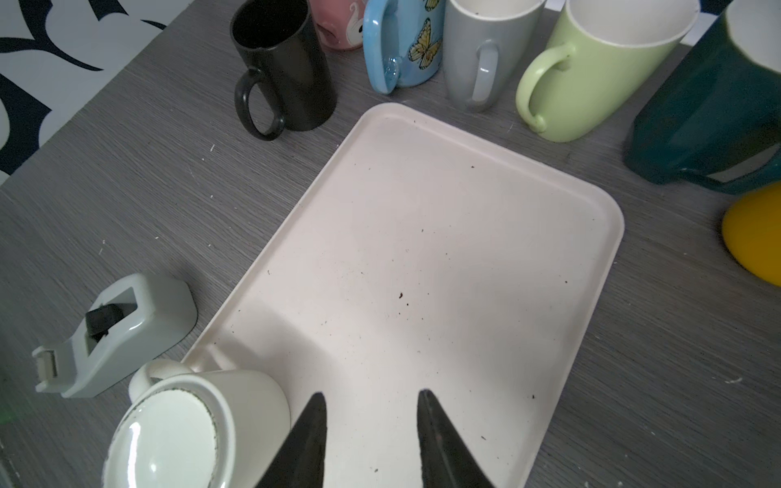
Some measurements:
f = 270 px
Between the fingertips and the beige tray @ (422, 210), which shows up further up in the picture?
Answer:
The beige tray @ (422, 210) is further up in the picture.
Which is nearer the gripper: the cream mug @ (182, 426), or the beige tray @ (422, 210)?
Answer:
The cream mug is the closer one.
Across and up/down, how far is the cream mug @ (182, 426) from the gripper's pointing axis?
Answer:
It's 11.3 cm left and 7.0 cm down.
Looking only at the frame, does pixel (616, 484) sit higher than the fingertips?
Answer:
No.
